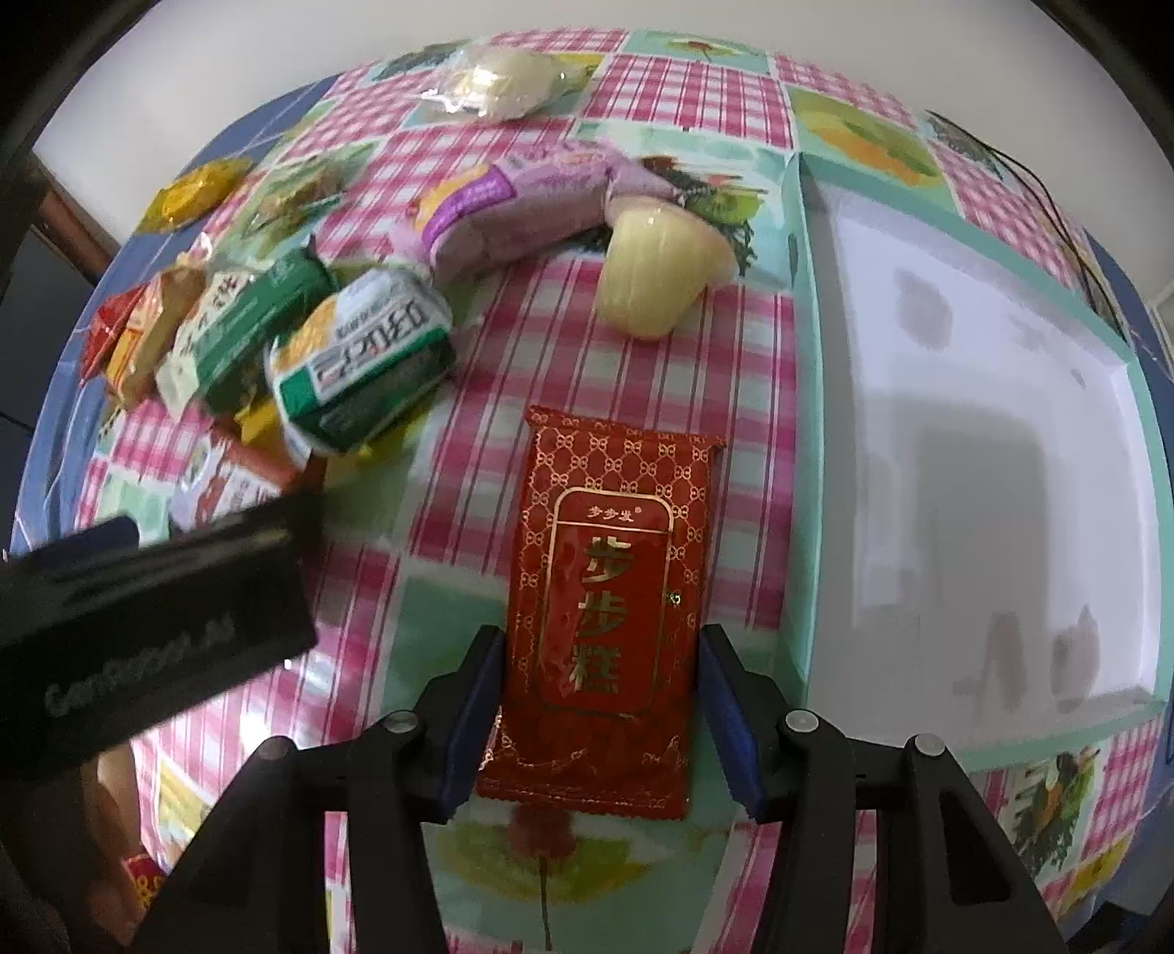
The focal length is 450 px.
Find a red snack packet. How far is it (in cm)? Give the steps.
Location: (613, 508)
Edges: (509, 602), (697, 627)
Size in the image = sqrt((697 - 509)^2 + (627 - 602)^2) = 190 px
True size ≈ 5.0 cm
Distance from the camera = focal length * true size / size in the image = 450 * 5.0 / 190 = 11.8 cm
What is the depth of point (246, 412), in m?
0.151
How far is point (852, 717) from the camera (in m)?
0.115
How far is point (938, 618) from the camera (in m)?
0.120
